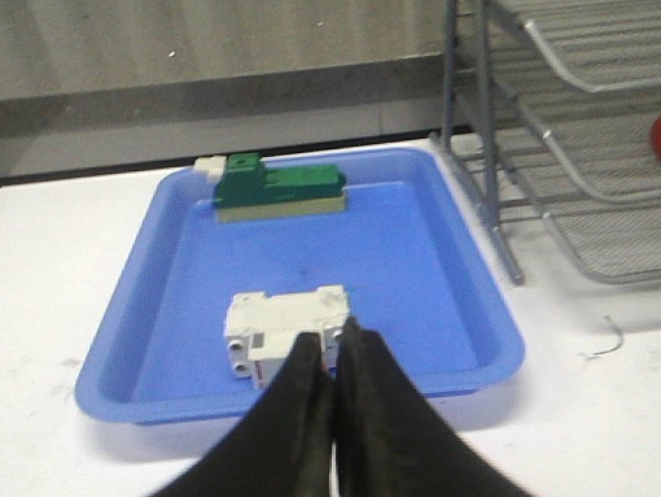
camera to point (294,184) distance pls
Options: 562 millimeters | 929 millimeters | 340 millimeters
562 millimeters
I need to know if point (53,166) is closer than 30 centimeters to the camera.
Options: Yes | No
No
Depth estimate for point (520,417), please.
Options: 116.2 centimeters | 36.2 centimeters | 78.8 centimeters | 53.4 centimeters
36.2 centimeters
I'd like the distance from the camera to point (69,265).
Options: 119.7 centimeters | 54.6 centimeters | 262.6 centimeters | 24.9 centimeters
54.6 centimeters
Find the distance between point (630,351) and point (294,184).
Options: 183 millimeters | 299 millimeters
299 millimeters
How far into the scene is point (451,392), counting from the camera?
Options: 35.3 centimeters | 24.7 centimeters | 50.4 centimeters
35.3 centimeters
